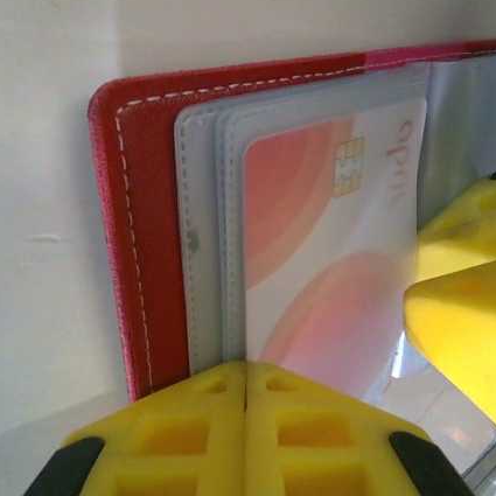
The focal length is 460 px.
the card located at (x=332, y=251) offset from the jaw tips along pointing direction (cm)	1.4
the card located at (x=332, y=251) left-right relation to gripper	right
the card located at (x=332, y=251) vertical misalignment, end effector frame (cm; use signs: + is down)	-2.4
